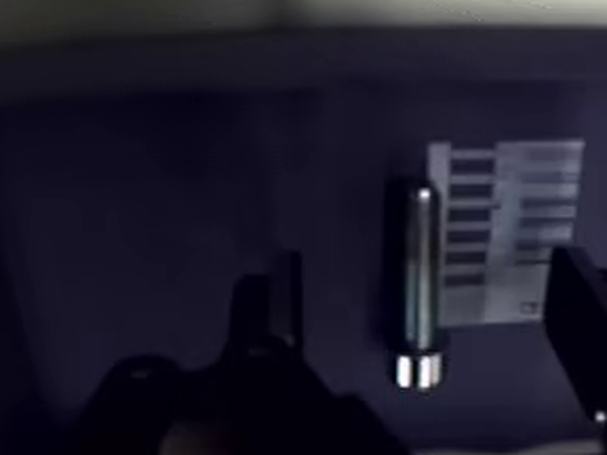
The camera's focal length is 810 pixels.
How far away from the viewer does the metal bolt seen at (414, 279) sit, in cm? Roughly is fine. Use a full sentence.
The metal bolt seen at (414, 279) is at a depth of 18 cm.
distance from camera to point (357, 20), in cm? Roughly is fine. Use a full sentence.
In this image, the depth of point (357, 20) is roughly 17 cm.
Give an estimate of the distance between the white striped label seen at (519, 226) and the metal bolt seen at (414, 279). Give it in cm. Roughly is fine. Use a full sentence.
The segment joining the white striped label seen at (519, 226) and the metal bolt seen at (414, 279) has a length of 3 cm.
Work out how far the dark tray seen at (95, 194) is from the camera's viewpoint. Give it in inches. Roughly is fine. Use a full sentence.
From where the picture was taken, the dark tray seen at (95, 194) is about 7 in away.
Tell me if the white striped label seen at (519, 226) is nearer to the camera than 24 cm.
Yes
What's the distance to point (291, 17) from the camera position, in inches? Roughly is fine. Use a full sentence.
From the viewpoint of this photo, point (291, 17) is 7 in away.
